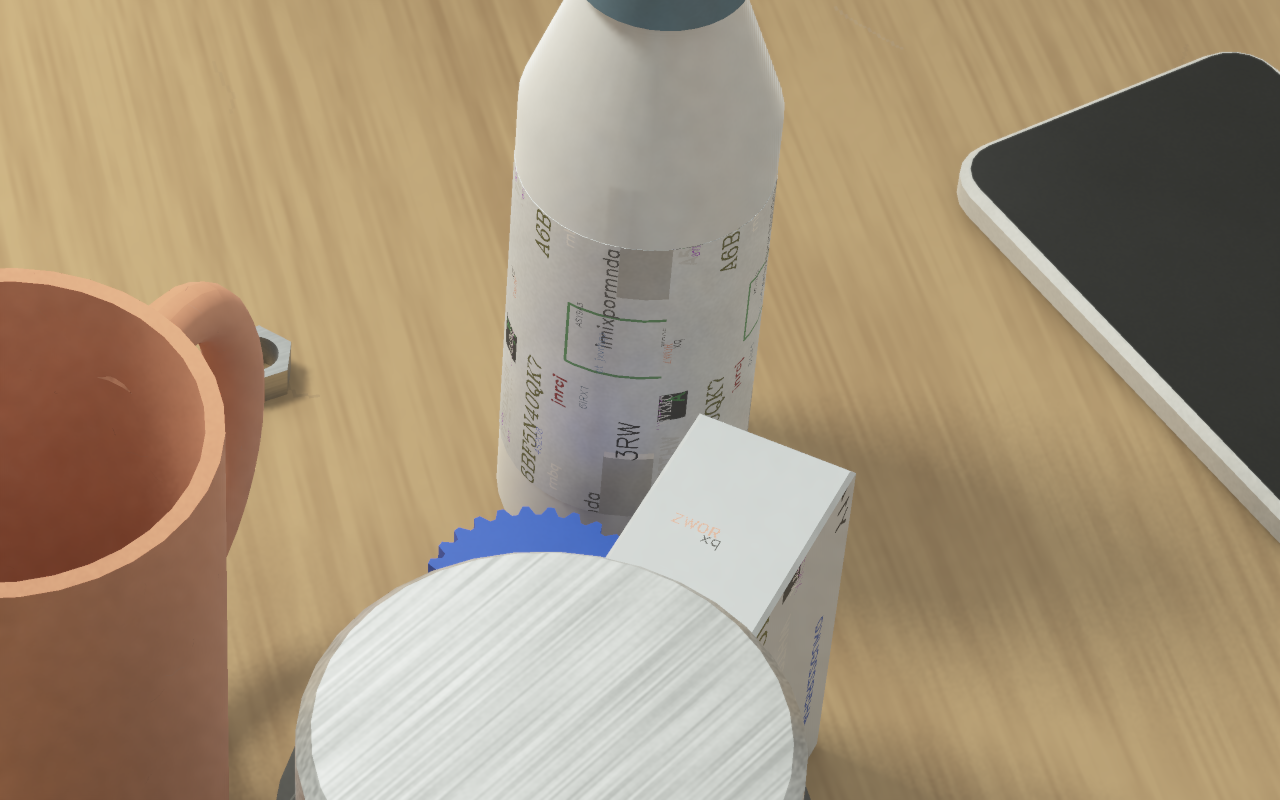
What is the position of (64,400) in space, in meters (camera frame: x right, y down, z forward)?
(-0.092, 0.000, 0.686)

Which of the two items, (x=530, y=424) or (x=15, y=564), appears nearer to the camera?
(x=15, y=564)

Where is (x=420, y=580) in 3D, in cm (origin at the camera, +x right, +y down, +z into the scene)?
(-2.9, 2.4, 57.1)

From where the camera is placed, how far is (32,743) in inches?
25.50

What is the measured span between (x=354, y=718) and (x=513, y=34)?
345 mm

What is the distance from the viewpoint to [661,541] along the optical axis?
2.258 feet

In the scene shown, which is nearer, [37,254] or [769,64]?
[769,64]

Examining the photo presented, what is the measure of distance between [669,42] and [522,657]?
16.6 centimetres

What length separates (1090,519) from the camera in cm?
79.5

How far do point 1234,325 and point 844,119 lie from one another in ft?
0.31

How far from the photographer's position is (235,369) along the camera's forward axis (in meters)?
0.71

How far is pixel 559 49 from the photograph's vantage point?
711 millimetres

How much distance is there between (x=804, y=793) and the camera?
1.884 ft

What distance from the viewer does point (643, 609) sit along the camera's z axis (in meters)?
0.57

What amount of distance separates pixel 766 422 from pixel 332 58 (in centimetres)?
13.0

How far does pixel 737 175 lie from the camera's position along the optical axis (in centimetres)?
71.5

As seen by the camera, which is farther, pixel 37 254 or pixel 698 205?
pixel 37 254
